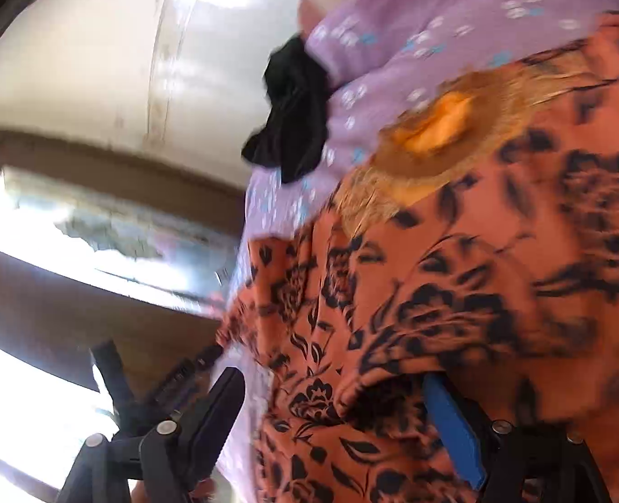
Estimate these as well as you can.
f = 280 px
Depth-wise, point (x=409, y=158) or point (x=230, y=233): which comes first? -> Point (x=409, y=158)
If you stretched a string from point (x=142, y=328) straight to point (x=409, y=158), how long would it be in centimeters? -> About 104 cm
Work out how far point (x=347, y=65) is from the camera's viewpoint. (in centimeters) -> About 43 cm
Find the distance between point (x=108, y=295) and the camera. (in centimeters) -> About 86 cm
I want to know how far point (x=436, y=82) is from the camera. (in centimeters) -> About 24 cm
